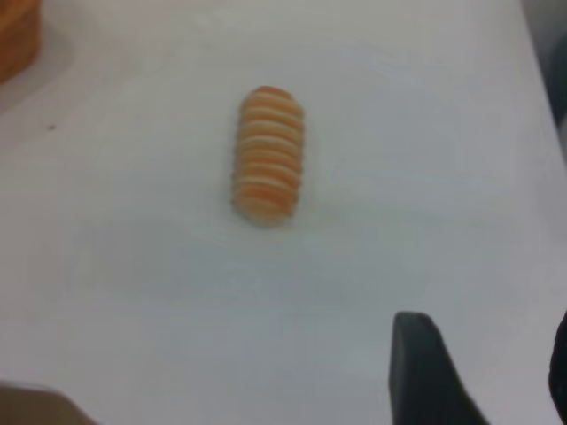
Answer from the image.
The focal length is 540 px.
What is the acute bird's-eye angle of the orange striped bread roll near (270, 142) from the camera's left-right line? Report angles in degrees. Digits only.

88

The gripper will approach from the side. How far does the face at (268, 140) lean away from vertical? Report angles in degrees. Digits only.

86

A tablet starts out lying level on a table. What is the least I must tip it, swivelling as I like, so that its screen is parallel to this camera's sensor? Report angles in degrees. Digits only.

31

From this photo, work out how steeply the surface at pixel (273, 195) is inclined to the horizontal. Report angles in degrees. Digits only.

19

